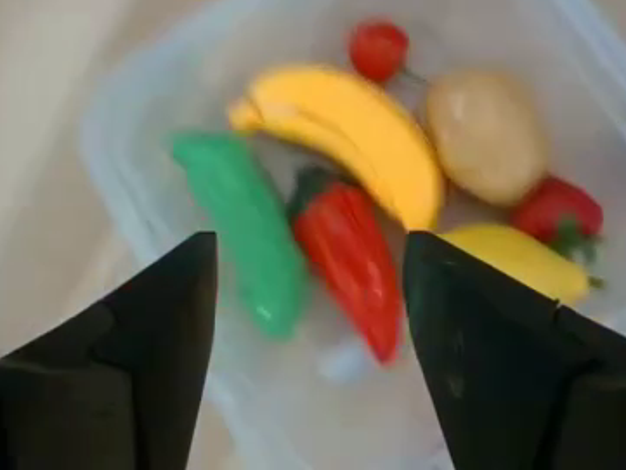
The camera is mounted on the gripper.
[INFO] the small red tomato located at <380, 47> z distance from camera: 232 mm
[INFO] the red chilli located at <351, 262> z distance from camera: 216 mm
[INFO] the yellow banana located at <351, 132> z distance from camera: 216 mm
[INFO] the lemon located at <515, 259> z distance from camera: 196 mm
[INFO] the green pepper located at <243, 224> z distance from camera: 222 mm
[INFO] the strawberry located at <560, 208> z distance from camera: 204 mm
